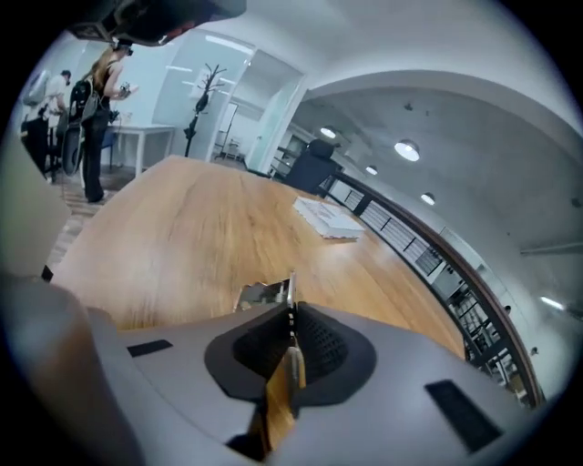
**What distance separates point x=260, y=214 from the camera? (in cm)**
About 31.9 cm

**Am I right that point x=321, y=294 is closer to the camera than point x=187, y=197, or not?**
Yes

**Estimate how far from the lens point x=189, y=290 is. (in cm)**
About 11.7 cm

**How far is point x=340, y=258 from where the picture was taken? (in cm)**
About 32.5 cm

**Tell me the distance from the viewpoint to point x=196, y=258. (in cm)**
About 15.1 cm

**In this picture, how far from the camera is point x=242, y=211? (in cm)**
About 29.4 cm

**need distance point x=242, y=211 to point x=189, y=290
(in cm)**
About 20.8 cm

